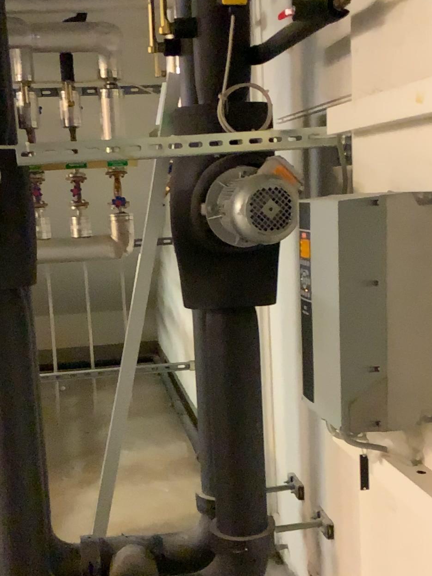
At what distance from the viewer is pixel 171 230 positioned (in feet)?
6.92

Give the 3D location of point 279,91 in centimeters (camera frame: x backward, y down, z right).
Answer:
(-213, -56, 18)

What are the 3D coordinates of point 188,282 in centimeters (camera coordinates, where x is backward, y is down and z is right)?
(-204, -2, -8)

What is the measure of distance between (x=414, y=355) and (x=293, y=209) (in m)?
0.43

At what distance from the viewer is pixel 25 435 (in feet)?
6.53

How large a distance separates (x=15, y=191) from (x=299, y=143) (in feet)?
2.67

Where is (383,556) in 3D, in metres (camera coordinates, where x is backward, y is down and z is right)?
(-1.67, 0.61, 0.38)

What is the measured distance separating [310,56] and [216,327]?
80cm

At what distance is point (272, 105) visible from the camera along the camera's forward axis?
2122 mm

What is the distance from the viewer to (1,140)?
5.87ft

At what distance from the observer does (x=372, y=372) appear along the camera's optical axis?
131 cm

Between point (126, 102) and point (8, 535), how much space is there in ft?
7.33

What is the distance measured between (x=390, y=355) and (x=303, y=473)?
1.18 m

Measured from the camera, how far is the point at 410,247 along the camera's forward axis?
128 cm

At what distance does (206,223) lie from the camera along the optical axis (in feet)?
6.06

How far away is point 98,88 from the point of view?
3571mm

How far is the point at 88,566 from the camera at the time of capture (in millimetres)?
2211

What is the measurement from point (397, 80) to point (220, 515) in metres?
1.43
